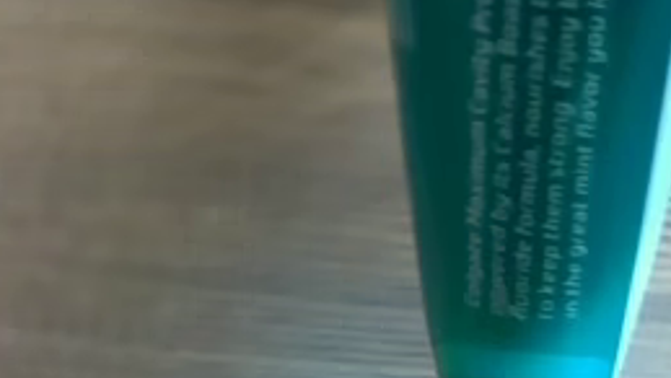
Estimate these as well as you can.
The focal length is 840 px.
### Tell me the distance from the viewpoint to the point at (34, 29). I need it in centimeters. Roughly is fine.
Roughly 22 centimeters from the viewpoint.

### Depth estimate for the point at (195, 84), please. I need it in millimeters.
The camera is 220 millimeters from the point at (195, 84).

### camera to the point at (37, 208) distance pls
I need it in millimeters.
Around 237 millimeters.

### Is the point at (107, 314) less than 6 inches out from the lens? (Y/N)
N

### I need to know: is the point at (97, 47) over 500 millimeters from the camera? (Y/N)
N

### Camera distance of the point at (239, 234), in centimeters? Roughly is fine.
23 centimeters.

